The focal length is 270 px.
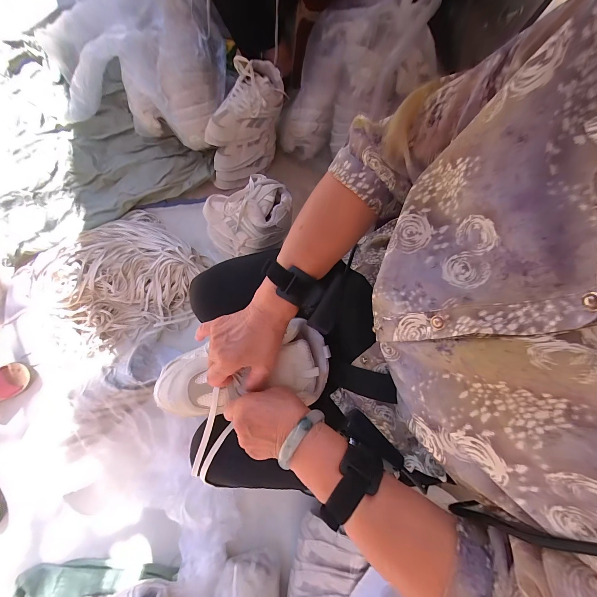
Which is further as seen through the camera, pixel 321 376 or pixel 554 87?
pixel 321 376

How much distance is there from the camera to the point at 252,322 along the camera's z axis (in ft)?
1.013

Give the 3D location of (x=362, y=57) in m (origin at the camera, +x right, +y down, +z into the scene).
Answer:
(0.188, -0.706, 0.804)

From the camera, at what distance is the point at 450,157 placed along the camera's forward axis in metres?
0.197

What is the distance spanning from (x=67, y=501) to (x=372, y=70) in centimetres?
141.7

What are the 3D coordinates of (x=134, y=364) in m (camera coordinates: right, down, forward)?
(-0.382, 0.152, 0.638)

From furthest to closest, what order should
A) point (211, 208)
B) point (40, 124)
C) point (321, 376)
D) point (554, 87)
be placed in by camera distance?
1. point (40, 124)
2. point (211, 208)
3. point (321, 376)
4. point (554, 87)

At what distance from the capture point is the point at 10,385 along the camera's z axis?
0.708m

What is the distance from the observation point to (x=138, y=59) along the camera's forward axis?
0.750 meters

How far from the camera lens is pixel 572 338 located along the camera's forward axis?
0.145 meters

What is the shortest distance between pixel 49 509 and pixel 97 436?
0.300 m

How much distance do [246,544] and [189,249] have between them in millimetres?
809

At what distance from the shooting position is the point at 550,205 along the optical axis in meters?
0.158

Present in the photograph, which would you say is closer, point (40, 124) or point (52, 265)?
point (52, 265)

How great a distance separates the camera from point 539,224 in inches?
6.31

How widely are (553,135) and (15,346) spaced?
1.145 metres

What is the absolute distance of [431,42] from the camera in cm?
78.2

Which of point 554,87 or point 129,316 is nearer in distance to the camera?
point 554,87

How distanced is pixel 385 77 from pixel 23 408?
1.348m

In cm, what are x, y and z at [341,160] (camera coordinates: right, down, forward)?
(4.3, -13.6, 26.9)

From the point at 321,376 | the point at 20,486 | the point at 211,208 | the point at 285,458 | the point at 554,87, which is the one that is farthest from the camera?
the point at 20,486

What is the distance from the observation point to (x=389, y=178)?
0.249m

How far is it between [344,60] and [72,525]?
146.9 cm
